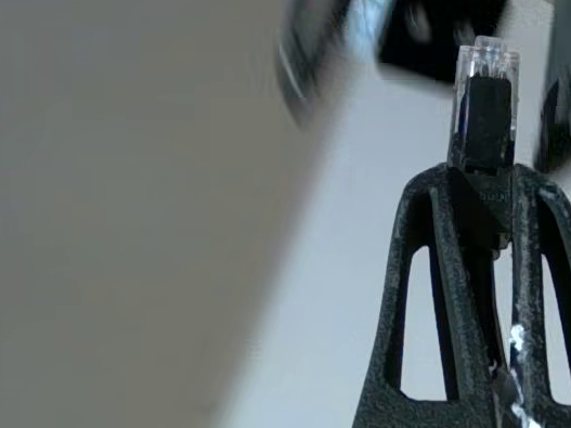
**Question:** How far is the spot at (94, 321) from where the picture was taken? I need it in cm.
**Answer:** 45.5 cm

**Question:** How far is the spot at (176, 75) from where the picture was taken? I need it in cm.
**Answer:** 52.4 cm

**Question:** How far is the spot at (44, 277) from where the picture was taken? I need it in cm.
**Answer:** 46.0 cm

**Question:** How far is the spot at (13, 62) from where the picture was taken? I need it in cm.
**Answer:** 50.6 cm

